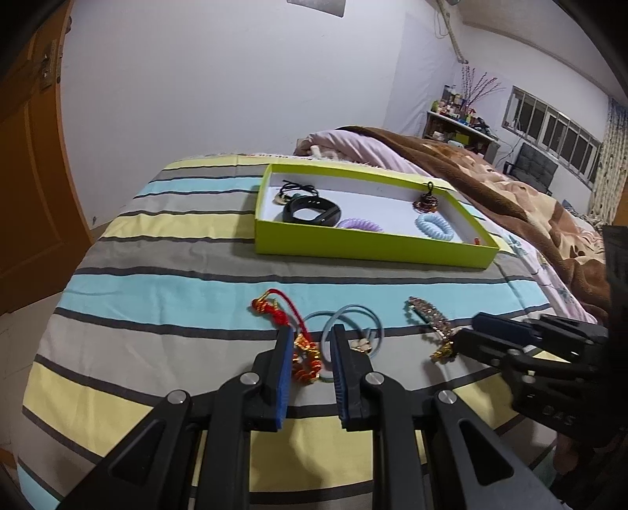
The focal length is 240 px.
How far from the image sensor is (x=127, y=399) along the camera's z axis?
100 millimetres

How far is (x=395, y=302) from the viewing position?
7.48 inches

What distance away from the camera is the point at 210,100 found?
869mm

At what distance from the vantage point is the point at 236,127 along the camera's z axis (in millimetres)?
1048

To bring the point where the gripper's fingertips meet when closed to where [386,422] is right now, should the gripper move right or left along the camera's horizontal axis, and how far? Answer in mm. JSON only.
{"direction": "right", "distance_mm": 22}

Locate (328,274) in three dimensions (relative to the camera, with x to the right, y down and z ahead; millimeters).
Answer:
(15, 4, 203)

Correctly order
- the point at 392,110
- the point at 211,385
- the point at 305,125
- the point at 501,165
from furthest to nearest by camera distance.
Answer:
1. the point at 501,165
2. the point at 392,110
3. the point at 305,125
4. the point at 211,385

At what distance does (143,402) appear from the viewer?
102 millimetres

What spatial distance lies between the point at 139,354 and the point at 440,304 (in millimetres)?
243

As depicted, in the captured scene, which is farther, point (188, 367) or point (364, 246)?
point (364, 246)

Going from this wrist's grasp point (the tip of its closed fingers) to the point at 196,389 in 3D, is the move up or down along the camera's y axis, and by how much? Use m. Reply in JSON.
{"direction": "down", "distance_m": 0.036}

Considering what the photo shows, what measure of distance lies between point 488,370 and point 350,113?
169.8 cm

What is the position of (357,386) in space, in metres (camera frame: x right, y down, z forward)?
(0.017, 0.041, 0.077)

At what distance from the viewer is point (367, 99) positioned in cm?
137.1

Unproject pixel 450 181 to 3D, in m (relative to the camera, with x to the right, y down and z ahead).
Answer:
(0.421, -0.266, 0.605)

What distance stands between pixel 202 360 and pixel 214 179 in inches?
10.66

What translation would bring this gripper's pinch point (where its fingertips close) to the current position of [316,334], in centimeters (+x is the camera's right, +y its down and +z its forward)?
(0.4, 0.9, 2.9)

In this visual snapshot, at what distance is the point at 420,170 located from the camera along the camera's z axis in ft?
1.816

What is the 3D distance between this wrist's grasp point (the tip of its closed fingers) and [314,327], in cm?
3.3

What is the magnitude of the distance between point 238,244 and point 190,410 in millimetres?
170

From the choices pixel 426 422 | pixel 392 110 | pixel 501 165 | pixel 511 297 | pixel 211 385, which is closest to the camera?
pixel 426 422

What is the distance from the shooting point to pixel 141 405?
100 millimetres

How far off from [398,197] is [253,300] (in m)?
0.273

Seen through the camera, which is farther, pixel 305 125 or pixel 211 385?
pixel 305 125

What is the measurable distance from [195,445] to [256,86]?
1.348m

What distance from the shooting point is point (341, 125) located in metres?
1.417

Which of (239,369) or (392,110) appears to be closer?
(239,369)
